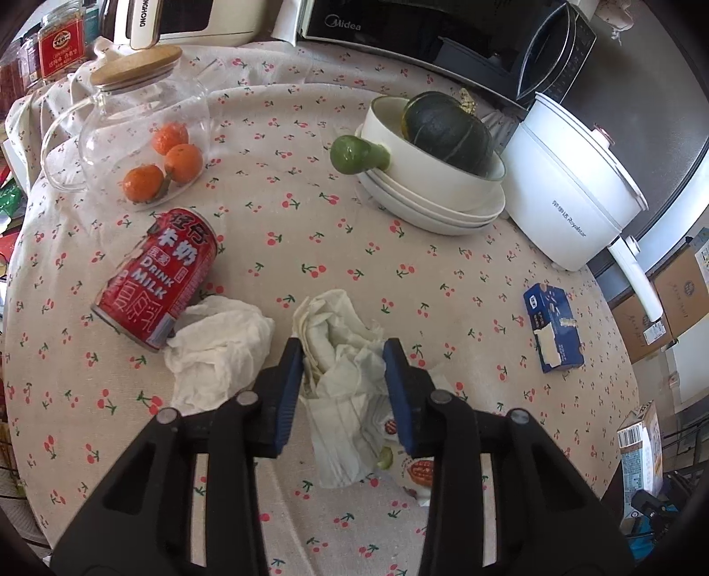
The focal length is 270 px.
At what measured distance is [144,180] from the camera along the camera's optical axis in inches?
6.80

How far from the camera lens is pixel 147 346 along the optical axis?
0.118 metres

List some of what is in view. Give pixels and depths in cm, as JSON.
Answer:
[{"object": "crumpled white tissue", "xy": [340, 350], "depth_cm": 11.6}, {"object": "nut snack pouch", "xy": [416, 470], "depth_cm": 13.5}, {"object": "green squash", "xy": [447, 131], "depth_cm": 20.1}, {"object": "small blue box", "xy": [554, 328], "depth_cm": 19.8}, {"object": "tipped red milk can", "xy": [157, 277], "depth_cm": 12.0}]

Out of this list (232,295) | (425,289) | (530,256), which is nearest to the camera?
(232,295)

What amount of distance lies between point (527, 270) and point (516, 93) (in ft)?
0.952

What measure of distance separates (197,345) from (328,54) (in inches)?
13.79

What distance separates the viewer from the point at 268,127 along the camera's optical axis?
284mm

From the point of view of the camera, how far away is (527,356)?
0.663ft

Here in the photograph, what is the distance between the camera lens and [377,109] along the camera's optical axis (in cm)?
23.0

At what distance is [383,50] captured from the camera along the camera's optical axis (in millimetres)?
229

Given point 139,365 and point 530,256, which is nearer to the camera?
point 139,365

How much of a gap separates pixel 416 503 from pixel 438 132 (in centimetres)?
28.6

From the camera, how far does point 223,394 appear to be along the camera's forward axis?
12.1 cm

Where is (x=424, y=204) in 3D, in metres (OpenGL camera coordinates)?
(0.066, 0.060, -0.210)

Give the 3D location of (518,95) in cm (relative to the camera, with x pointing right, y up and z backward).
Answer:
(28.0, 29.3, -29.3)

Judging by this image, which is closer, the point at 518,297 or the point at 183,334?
the point at 183,334

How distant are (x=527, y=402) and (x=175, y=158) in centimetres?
37.6

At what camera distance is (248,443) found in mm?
62
